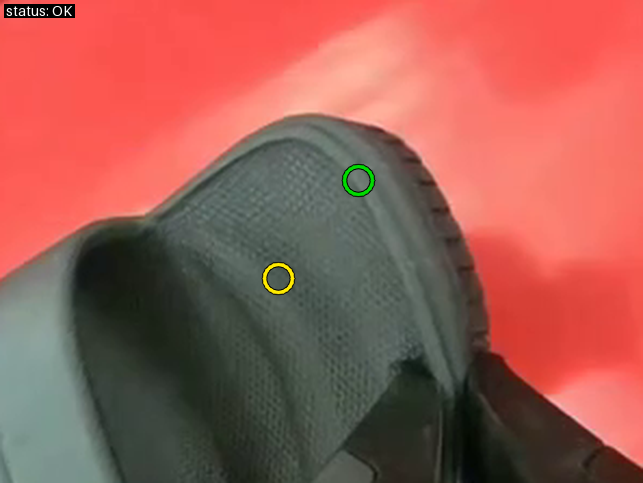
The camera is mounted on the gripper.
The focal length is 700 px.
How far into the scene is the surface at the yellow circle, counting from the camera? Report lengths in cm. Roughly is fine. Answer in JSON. {"value_cm": 13}
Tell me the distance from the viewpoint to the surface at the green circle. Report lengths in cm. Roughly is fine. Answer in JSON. {"value_cm": 11}
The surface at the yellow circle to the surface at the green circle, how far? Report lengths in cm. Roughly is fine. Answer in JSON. {"value_cm": 3}
